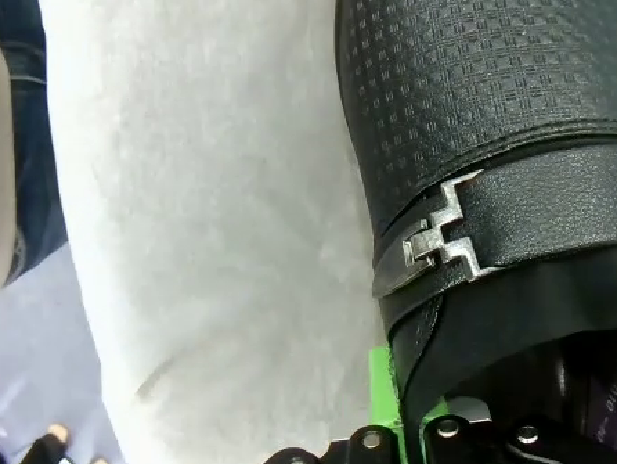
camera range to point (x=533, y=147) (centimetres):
10
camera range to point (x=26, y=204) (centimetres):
38
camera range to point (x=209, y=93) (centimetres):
13
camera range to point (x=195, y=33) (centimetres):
13
